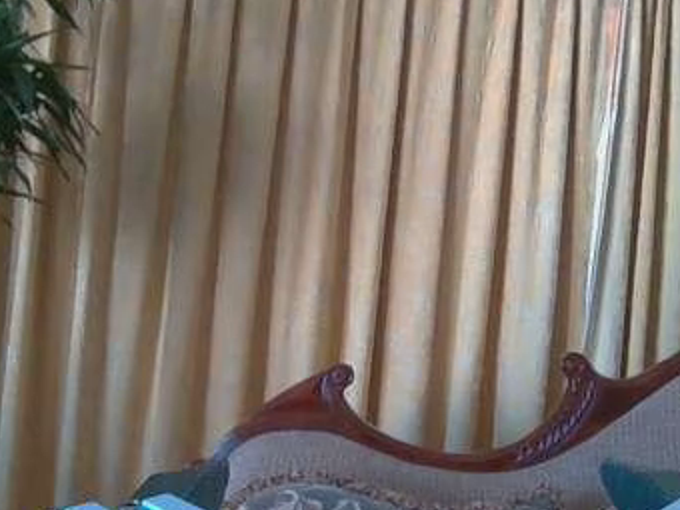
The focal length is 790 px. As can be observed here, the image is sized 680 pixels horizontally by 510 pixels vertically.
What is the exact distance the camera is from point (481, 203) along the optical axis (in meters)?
2.412

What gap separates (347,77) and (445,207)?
1.662 ft

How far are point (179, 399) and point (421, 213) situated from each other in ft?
3.122

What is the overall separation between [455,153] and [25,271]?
1378 millimetres

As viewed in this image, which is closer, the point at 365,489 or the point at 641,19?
the point at 365,489

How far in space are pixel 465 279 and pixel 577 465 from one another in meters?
0.756

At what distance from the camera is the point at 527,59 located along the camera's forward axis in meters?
2.436

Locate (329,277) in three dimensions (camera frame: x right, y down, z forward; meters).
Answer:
(-0.032, 0.069, 2.444)

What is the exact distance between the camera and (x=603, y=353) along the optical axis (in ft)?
7.669

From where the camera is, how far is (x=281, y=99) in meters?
2.487

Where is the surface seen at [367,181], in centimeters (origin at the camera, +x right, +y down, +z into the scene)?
(8.5, -22.7, 244.6)

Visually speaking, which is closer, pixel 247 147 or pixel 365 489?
pixel 365 489

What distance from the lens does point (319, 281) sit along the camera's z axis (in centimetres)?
243.7

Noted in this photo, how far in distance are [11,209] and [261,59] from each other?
0.905m

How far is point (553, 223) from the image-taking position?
2.376 meters

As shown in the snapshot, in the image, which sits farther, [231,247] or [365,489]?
[231,247]

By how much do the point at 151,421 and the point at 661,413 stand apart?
1.515 m

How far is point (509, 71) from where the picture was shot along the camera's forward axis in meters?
2.437

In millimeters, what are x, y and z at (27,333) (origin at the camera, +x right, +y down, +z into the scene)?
(-965, 243, 2469)

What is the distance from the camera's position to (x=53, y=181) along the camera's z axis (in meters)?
2.506

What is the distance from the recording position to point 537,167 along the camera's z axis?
240.5 centimetres
